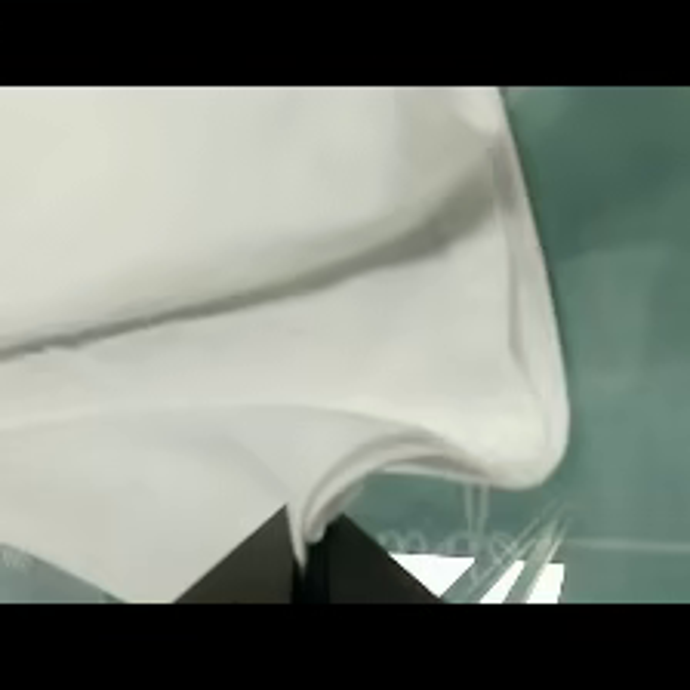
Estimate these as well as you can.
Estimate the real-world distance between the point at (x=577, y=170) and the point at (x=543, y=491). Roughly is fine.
11 centimetres
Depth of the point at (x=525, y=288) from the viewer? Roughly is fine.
22 centimetres
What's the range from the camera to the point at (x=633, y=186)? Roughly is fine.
19 centimetres
